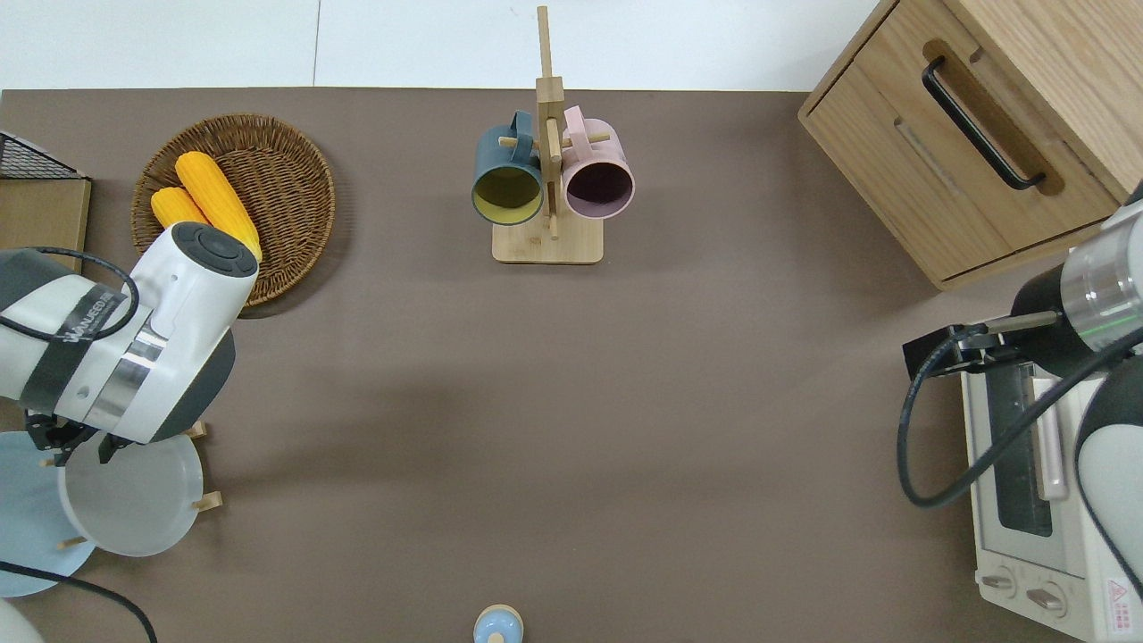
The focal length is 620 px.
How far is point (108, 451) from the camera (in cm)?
67.0
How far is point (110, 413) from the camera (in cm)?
44.2
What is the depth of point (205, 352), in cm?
48.0
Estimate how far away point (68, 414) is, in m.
0.443
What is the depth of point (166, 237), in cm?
48.7
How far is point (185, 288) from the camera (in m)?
0.477
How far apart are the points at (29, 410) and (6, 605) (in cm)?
29.8
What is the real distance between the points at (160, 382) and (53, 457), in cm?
31.7
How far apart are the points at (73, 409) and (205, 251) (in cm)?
14.4
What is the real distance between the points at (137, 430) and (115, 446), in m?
0.272
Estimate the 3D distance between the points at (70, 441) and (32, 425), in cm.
4.9
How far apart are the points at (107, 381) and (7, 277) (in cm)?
8.9
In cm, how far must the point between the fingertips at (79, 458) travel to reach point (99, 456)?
1.7
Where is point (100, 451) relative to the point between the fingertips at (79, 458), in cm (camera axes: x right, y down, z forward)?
1.3, -0.5, 1.2
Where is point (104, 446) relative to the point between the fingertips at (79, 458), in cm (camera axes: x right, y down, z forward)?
2.2, -1.2, 0.5
